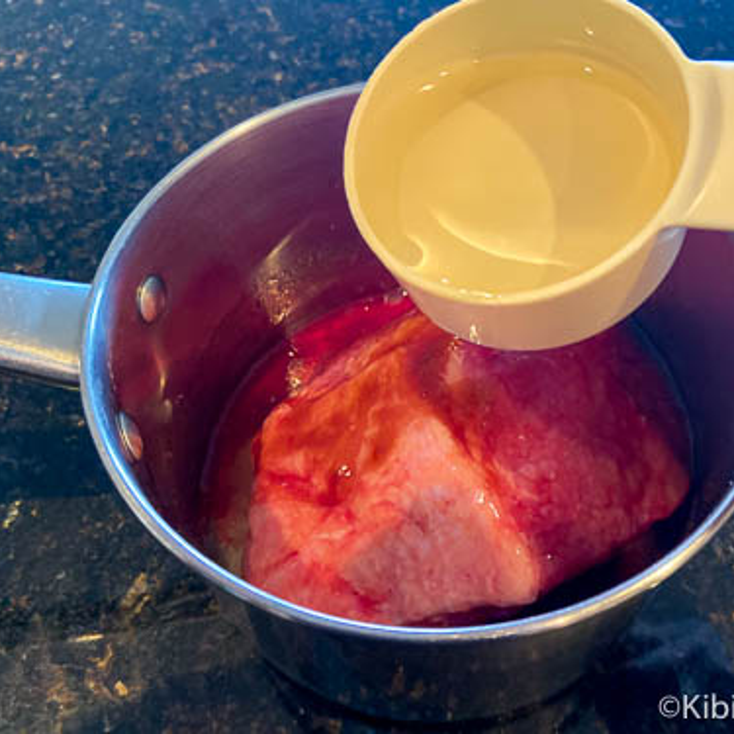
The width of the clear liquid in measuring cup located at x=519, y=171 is six centimetres.
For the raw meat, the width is seven centimetres.
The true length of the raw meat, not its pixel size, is ten centimetres.
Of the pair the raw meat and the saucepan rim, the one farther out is the raw meat.
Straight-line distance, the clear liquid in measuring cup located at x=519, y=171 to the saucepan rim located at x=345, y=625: eleven centimetres.
